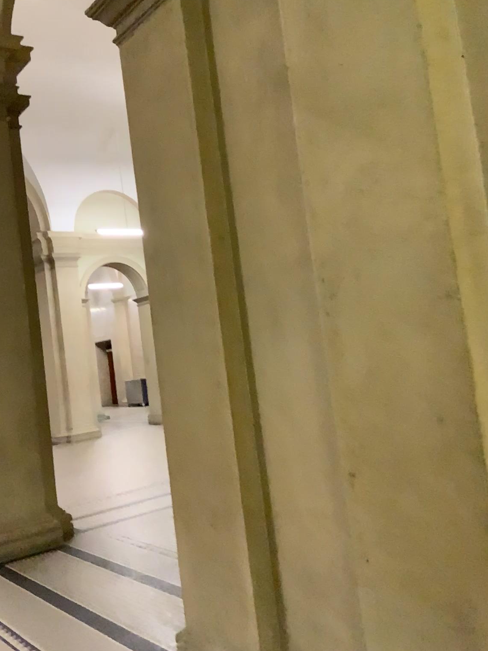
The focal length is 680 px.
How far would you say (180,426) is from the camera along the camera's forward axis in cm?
296

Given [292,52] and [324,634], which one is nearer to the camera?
[292,52]

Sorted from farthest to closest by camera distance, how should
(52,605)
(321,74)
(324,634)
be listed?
(52,605), (324,634), (321,74)

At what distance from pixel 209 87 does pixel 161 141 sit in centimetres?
33

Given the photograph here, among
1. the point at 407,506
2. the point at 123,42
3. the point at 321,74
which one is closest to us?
the point at 407,506

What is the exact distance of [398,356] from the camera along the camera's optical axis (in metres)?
2.04

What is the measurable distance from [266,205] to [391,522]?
1212 millimetres

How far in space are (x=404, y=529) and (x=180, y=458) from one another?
1.19 metres

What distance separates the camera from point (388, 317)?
2052mm

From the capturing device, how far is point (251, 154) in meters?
2.64

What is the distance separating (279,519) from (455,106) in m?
1.62

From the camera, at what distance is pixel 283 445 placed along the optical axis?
2.61 metres

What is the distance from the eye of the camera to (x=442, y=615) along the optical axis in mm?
1973

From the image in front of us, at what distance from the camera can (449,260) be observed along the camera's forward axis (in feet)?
6.28

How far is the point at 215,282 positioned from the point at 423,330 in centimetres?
103

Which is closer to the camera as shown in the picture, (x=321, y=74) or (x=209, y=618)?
(x=321, y=74)

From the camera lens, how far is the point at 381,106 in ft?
6.57

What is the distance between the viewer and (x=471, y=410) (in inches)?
73.4

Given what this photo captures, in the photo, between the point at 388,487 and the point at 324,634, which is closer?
the point at 388,487

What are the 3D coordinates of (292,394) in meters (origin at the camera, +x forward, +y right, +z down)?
(2.53, 0.18, 0.25)

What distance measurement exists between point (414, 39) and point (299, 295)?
0.92 m

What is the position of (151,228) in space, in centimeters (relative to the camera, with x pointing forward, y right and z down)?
(301, -41, -43)

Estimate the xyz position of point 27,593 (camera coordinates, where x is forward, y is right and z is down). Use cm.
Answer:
(462, -147, 181)
